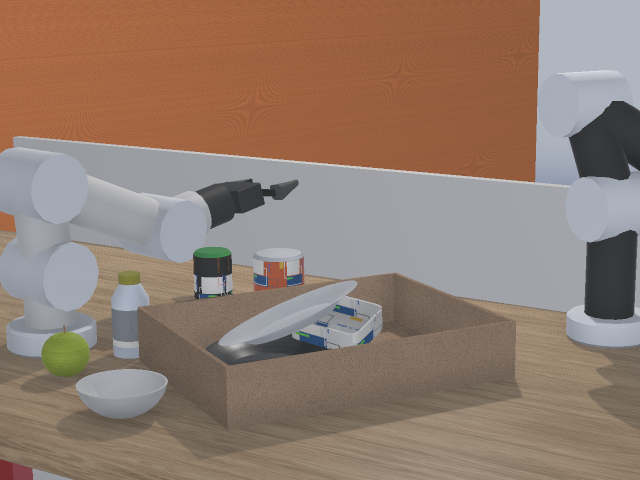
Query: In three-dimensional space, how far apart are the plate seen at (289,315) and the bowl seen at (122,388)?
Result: ~0.8 ft
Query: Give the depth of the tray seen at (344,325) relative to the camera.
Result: ~5.7 ft
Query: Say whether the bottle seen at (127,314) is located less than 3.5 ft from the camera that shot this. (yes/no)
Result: no
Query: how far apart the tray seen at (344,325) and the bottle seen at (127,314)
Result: ~1.0 ft
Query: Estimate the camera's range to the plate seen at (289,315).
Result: ~5.6 ft
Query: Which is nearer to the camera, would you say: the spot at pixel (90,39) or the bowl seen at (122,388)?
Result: the bowl seen at (122,388)
